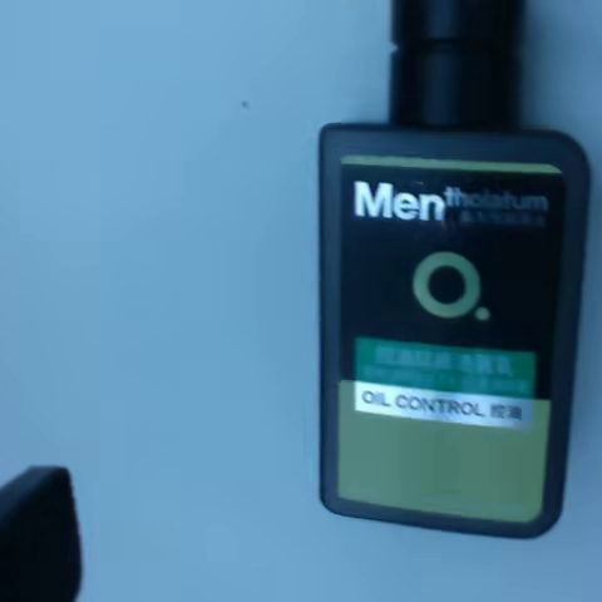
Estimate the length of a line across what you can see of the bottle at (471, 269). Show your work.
Actual size ≈ 5.9 cm
Endpoints: (321, 269), (582, 269)
Apparent size = 582 − 321 = 261 px
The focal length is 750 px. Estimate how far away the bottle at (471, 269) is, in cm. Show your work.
Depth = focal length × actual size / apparent size = 750 × 5.9 / 261 = 17.0 cm
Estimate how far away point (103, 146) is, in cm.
22.2
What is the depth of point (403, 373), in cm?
18.2
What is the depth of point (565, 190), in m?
0.165
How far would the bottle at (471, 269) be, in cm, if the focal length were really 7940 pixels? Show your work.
Depth = focal length × actual size / apparent size = 7940 × 5.9 / 261 = 179.5 cm
